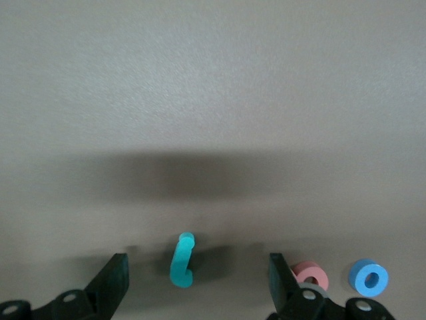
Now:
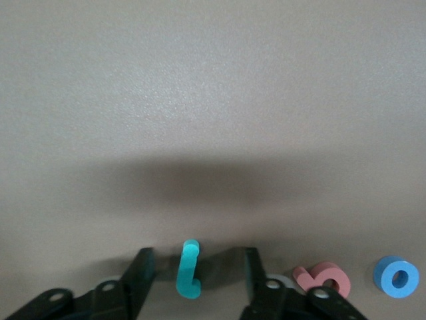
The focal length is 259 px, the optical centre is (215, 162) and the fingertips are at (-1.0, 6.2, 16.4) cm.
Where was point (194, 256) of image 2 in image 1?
[189, 248]
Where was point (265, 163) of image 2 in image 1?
[262, 165]
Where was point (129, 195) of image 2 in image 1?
[130, 187]
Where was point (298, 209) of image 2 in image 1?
[288, 210]
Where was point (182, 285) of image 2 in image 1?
[176, 274]
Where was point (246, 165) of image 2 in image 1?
[245, 165]
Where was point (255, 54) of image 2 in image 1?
[262, 64]
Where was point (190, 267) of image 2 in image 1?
[184, 258]
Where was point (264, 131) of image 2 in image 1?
[264, 136]
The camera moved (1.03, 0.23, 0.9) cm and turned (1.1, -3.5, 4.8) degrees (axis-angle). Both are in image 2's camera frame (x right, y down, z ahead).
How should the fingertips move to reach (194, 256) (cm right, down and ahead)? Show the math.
In image 1: (189, 248)
Lens distortion: small
With the camera's turn undone = (189, 248) rotated by (-1.1, 3.5, -4.8) degrees = (212, 254)
Parallax in x = 212 - 194 = 18 px
Pixels from centre = 212 - 215 = -3 px
Depth = (focal length * move right - pixels from centre * move ahead) / parallax = (259 * 1.03 - (-3) * 0.9) / 18 = (266.77 - (-2.7)) / 18 = 269.47 / 18 = 15.0 cm
Right of the camera = (x - centre x) * depth / focal length = (194 - 215) * 15.0 / 259 = -1.2 cm
Down from the camera = (y - centre y) * depth / focal length = (256 - 162) * 15.0 / 259 = 5.4 cm
Offset = (right, down, depth) - fingertips = (-1.2, 5.4, 15.0) - (-1.0, 6.2, 16.4) = (-0.2, -0.8, -1.4) cm
Between the fingers? yes
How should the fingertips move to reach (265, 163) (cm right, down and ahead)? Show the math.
In image 1: (262, 165)
Lens distortion: small
With the camera's turn undone = (262, 165) rotated by (-1.1, 3.5, -4.8) degrees = (279, 165)
Parallax in x = 279 - 265 = 14 px
Pixels from centre = 279 - 215 = 64 px
Depth = (focal length * move right - pixels from centre * move ahead) / parallax = (259 * 1.03 - 64 * 0.9) / 14 = (266.77 - 57.6) / 14 = 209.17 / 14 = 14.9 cm
Right of the camera = (x - centre x) * depth / focal length = (265 - 215) * 14.9 / 259 = 2.9 cm
Down from the camera = (y - centre y) * depth / focal length = (163 - 162) * 14.9 / 259 = 0.1 cm
Offset = (right, down, depth) - fingertips = (2.9, 0.1, 14.9) - (-1.0, 6.2, 16.4) = (3.9, -6.1, -1.5) cm
Between the fingers? no
